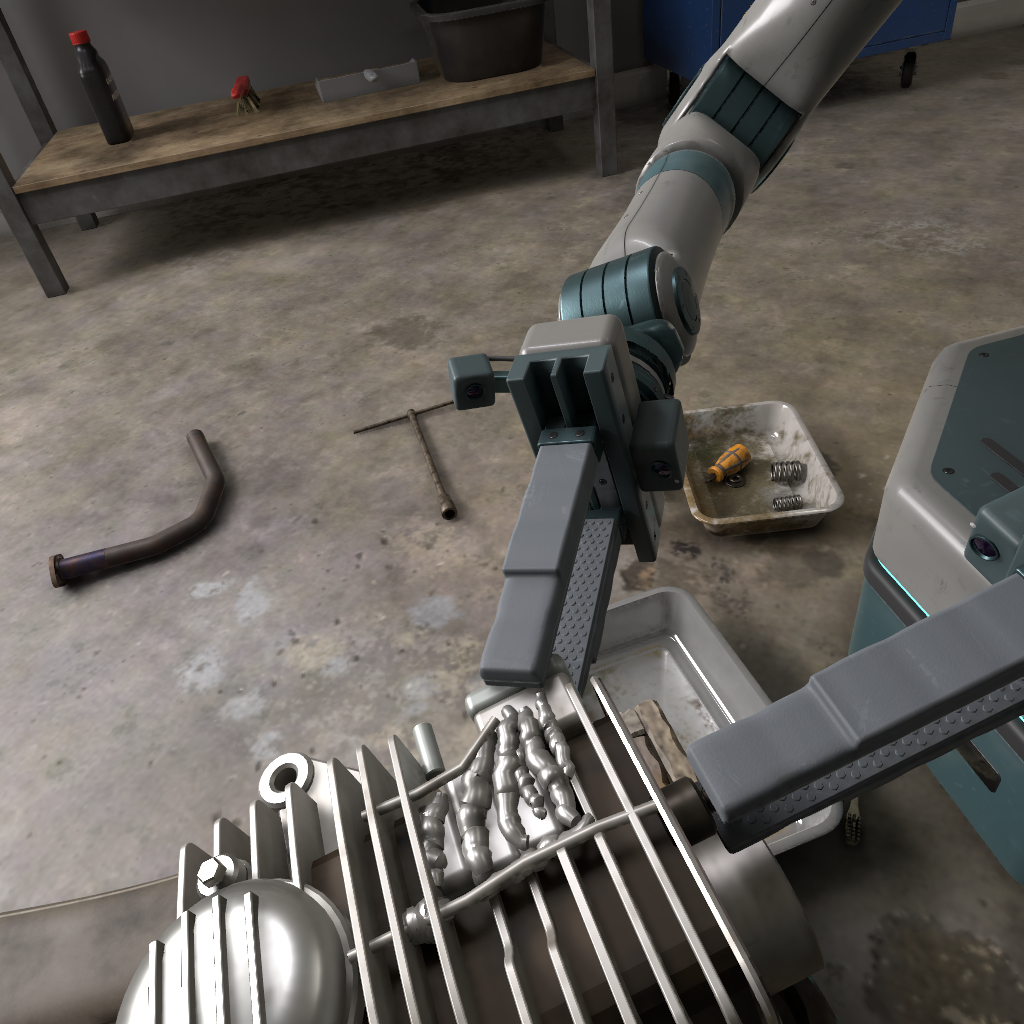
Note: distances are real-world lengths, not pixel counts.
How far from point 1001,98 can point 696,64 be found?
798 mm

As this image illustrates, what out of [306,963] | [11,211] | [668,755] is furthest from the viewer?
[11,211]

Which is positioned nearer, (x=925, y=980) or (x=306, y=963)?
(x=306, y=963)

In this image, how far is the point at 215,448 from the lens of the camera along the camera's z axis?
1271 millimetres

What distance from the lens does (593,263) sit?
51.6cm

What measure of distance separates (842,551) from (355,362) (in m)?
0.890

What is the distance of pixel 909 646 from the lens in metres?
0.247

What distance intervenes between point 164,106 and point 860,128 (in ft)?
6.070

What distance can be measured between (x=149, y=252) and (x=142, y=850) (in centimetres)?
169.5

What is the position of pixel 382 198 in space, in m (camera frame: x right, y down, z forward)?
(-0.341, -0.825, 2.103)

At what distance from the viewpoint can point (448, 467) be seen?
1.151 m

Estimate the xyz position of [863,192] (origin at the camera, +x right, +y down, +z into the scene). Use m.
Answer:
(0.757, -0.688, 1.721)

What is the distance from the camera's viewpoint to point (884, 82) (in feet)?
7.605

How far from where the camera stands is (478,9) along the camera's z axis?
1.788 metres

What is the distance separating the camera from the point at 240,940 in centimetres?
25.0

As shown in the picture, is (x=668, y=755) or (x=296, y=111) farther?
(x=296, y=111)

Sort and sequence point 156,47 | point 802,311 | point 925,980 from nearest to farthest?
point 925,980 → point 802,311 → point 156,47

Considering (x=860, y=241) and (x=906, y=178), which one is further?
(x=906, y=178)

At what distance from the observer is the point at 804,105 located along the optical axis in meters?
0.659

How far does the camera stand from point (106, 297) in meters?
1.821

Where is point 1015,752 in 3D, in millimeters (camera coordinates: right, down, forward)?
(350, 167, 556)

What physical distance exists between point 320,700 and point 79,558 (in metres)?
0.431

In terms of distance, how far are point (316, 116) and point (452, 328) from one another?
759 millimetres
